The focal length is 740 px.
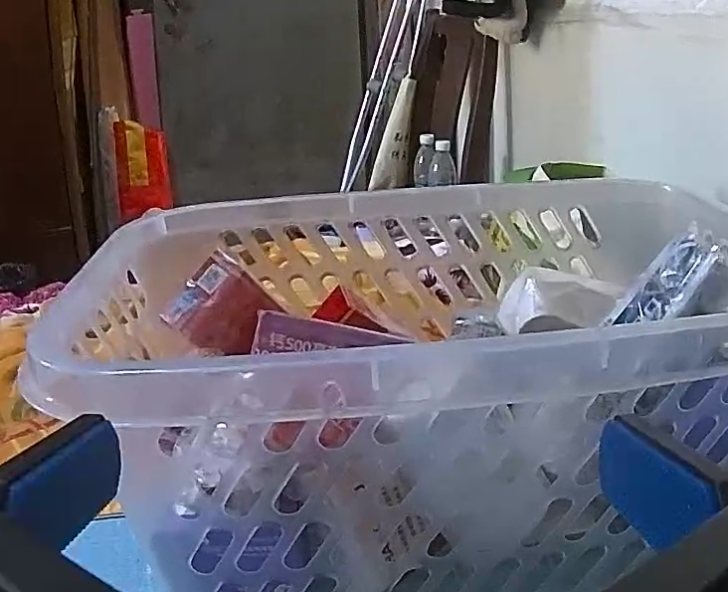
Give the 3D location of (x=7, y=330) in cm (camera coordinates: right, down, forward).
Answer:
(-56.9, 6.2, 109.0)

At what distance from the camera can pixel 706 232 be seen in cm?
32.0

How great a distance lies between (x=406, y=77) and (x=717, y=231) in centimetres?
154.5

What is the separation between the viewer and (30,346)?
21.3 cm

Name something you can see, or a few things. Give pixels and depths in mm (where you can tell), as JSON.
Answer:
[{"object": "clear slotted plastic basket", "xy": [439, 353]}, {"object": "blister pack", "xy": [677, 284], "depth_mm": 238}, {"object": "white packet", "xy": [558, 298]}]

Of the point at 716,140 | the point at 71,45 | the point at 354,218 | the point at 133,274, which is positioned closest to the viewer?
the point at 133,274

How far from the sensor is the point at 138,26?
238.1cm

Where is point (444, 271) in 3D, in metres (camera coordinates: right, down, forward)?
(0.040, -0.012, 0.370)

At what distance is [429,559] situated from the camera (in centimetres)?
24.7

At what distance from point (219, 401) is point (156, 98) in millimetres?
2467

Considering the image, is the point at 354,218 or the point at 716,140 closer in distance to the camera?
the point at 354,218

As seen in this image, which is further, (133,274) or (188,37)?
(188,37)

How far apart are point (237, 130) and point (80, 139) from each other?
569mm

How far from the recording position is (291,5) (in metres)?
2.478

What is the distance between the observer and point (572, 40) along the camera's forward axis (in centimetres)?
125.7

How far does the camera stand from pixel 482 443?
0.734 ft

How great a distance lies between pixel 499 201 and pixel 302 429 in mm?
195

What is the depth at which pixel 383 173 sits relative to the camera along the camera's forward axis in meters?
1.834
